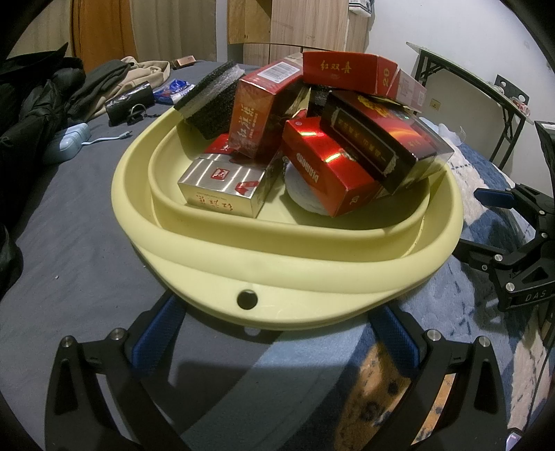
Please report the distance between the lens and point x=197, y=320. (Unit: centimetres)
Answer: 9.7 cm.
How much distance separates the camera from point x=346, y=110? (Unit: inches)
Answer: 3.2 in.
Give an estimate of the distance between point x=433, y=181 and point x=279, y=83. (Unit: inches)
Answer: 5.0 in.
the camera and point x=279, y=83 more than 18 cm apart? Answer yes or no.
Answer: No.
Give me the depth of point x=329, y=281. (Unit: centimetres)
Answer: 7.4 cm.
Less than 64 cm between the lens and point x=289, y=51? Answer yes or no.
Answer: No.
